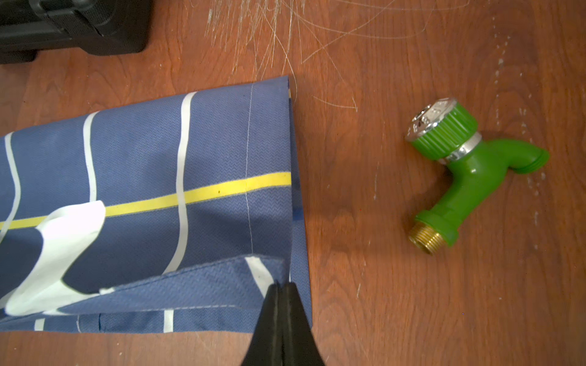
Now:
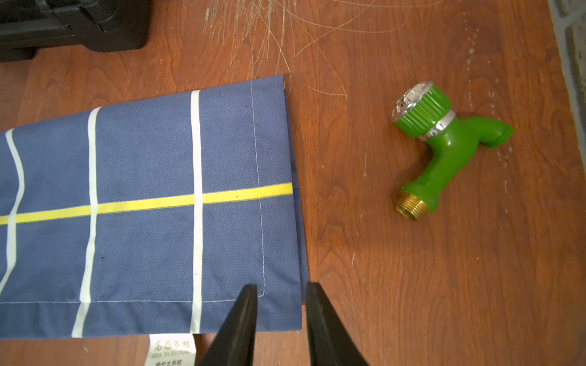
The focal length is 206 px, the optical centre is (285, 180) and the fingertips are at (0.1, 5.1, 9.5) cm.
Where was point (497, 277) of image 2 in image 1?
[522, 321]
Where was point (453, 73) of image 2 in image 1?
[479, 85]
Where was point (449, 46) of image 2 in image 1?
[475, 55]
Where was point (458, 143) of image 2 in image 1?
[483, 170]
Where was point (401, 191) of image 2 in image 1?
[415, 220]
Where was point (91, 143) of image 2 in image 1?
[86, 146]
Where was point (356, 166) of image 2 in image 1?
[365, 187]
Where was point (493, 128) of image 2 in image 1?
[526, 153]
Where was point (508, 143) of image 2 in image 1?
[541, 169]
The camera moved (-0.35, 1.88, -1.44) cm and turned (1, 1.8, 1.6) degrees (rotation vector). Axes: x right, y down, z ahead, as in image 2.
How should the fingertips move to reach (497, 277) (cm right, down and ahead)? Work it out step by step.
Match in image 1: (522, 321)
Lens distortion: small
Without the rotation = (522, 321) rotated by (-1, -1.8, -1.6) degrees = (514, 315)
Disparity in y = 315 − 277 = 38 px
Pixels from centre = 315 − 180 = 135 px
Depth = (focal length × move down − pixels from centre × move ahead) ÷ disparity = (206 × 1.88 − 135 × (-1.44)) ÷ 38 = (387.28 − (-194.4)) ÷ 38 = 581.68 ÷ 38 = 15.3 cm
Right of the camera ≈ 15.9 cm
Down from the camera ≈ 6.7 cm
Offset = (right, down, depth) − fingertips = (15.9, 6.7, 15.3) − (0.1, 5.1, 9.5) = (15.8, 1.6, 5.8) cm
Is that point where the fingertips would close? no
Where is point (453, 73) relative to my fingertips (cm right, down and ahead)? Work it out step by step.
Match in image 1: (479, 85)
Lens distortion: small, but non-square pixels can throw off triangulation
Depth by eye ≈ 19.1 cm
Right of the camera ≈ 15.8 cm
Down from the camera ≈ -9.3 cm
Offset = (right, down, depth) − fingertips = (15.8, -9.3, 19.1) − (0.1, 5.1, 9.5) = (15.7, -14.4, 9.6) cm
Is that point where the fingertips would close? no
